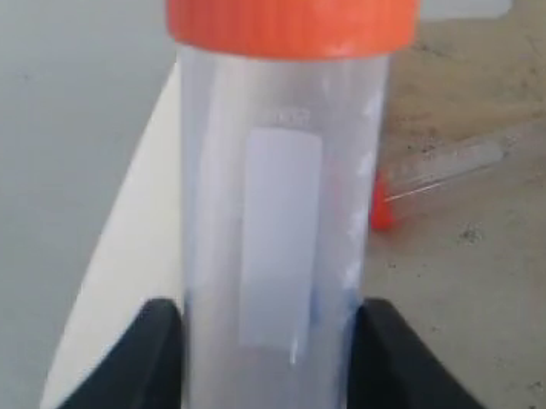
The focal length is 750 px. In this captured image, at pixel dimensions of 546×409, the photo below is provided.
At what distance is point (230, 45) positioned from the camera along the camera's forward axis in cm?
9.1

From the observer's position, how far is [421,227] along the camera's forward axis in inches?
14.24

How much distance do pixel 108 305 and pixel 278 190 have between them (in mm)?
199

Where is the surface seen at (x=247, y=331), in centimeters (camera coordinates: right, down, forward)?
(-0.4, 1.9, 11.5)

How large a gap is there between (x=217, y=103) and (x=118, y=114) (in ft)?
1.303

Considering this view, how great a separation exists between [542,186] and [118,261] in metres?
0.193

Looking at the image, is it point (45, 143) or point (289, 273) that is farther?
point (45, 143)

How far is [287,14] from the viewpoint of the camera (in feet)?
0.287

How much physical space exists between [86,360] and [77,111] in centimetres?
26.2

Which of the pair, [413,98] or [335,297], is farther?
[413,98]

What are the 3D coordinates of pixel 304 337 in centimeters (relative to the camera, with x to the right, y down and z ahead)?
(0.5, 2.0, 11.5)

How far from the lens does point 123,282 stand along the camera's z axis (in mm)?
298

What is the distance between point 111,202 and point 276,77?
14.62 inches

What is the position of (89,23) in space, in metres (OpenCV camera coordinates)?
(-0.133, -0.131, 0.541)

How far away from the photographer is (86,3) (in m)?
0.554

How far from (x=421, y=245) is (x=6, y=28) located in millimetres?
389

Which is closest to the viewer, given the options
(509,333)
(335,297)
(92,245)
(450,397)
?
(450,397)

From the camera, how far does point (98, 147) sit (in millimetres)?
481

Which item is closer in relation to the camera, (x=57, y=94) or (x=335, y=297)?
(x=335, y=297)

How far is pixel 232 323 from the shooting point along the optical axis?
0.115 metres

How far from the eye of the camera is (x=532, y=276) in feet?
1.090

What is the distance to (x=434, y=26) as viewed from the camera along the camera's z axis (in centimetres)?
33.1

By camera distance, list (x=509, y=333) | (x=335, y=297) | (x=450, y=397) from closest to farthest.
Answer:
(x=450, y=397), (x=335, y=297), (x=509, y=333)
